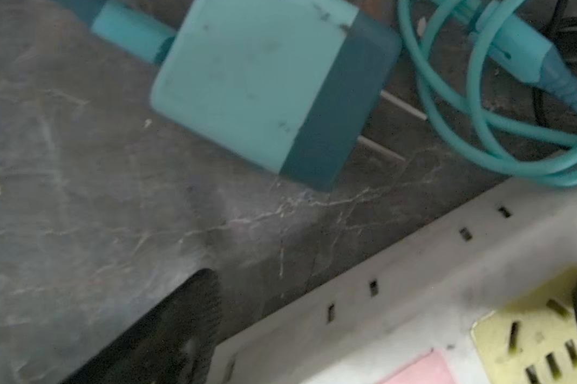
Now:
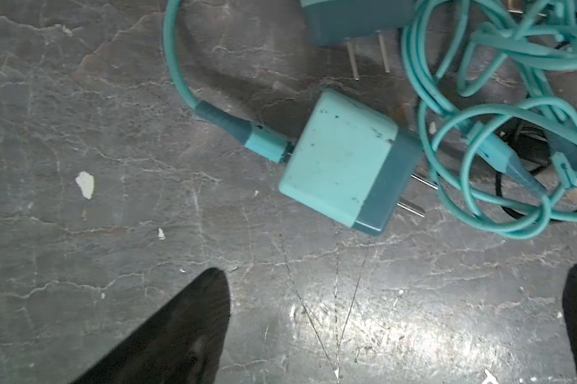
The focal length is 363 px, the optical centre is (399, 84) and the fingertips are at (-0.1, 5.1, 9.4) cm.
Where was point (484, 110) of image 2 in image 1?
out of view
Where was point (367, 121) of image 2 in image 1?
out of view
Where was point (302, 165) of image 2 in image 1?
[189, 63]
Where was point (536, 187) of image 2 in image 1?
out of view
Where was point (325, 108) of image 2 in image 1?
out of view
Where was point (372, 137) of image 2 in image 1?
[312, 19]
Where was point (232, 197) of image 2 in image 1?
[108, 129]
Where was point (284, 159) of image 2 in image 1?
[162, 55]
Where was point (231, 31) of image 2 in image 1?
out of view
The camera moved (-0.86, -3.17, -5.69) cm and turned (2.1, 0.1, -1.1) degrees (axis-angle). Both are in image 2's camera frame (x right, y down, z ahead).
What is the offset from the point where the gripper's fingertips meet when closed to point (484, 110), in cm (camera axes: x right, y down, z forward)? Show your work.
Same point in image 1: out of view, so can't triangulate
Depth: about 14.7 cm
Right of the camera = (x - centre x) * depth / focal length = (484 - 399) * 14.7 / 363 = 3.4 cm
Down from the camera = (y - centre y) * depth / focal length = (110 - 84) * 14.7 / 363 = 1.1 cm
Offset = (right, down, depth) - fingertips = (3.4, 1.1, 14.7) - (-0.1, 5.1, 9.4) = (3.5, -4.0, 5.3) cm
Would closing now pinch that exact spot? no
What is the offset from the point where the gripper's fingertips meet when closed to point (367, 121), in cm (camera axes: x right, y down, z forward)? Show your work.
Same point in image 1: out of view, so can't triangulate
Depth: about 14.1 cm
Right of the camera = (x - centre x) * depth / focal length = (367 - 399) * 14.1 / 363 = -1.2 cm
Down from the camera = (y - centre y) * depth / focal length = (121 - 84) * 14.1 / 363 = 1.4 cm
Offset = (right, down, depth) - fingertips = (-1.2, 1.4, 14.1) - (-0.1, 5.1, 9.4) = (-1.1, -3.7, 4.7) cm
Would closing now pinch that exact spot? no
